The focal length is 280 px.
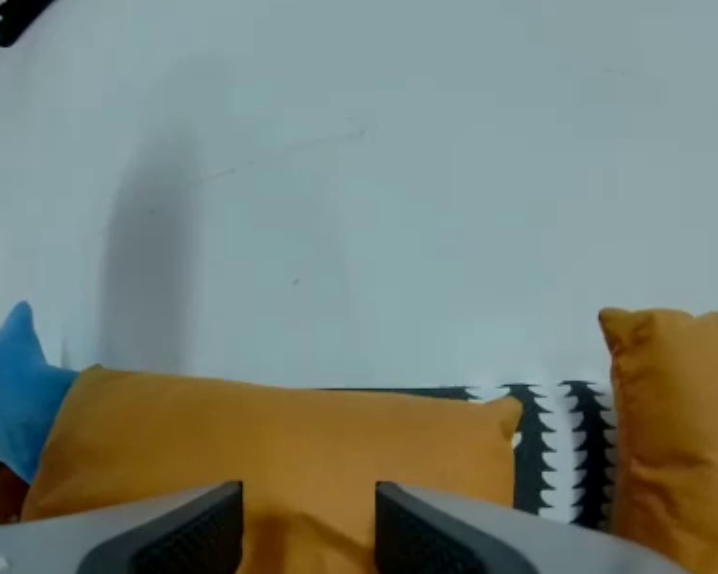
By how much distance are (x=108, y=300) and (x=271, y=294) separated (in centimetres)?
34.3

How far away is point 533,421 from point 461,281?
0.156m

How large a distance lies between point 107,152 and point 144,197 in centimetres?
18.0

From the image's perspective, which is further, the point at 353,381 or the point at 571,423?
the point at 353,381

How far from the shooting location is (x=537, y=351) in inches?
11.22

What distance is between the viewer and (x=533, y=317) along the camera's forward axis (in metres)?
0.288

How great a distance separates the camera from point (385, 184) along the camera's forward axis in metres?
0.323

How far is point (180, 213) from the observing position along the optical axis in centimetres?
37.5

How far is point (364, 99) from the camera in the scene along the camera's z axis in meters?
0.331

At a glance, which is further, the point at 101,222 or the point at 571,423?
the point at 101,222

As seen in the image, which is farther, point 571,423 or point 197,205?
point 197,205

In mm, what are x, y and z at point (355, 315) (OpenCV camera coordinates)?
(-4, 32, 323)

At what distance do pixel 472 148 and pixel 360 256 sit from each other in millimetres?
172

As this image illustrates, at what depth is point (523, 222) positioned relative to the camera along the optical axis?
0.968ft

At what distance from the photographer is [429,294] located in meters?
0.310

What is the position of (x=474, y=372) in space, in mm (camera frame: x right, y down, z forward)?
(127, 88, 295)

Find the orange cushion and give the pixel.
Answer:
(275, 434)

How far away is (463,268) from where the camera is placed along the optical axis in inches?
11.99
